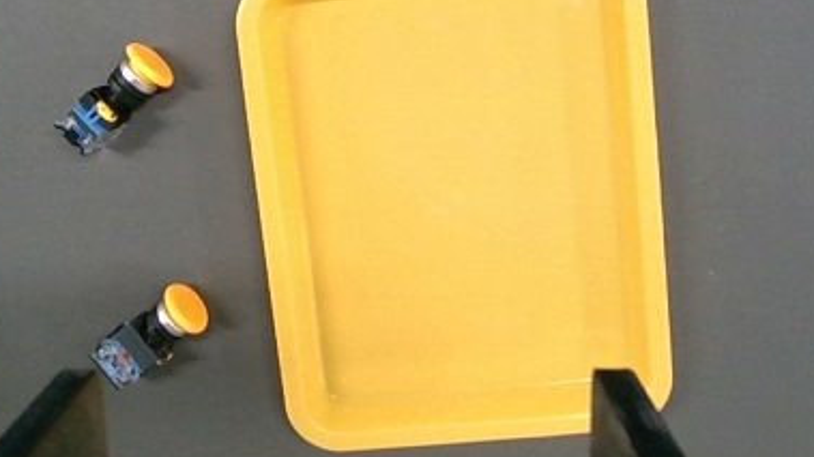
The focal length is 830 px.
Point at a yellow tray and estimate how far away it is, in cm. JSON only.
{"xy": [456, 192], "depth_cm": 57.7}
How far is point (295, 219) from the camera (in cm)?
57.6
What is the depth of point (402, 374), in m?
0.591
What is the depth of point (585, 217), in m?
0.574
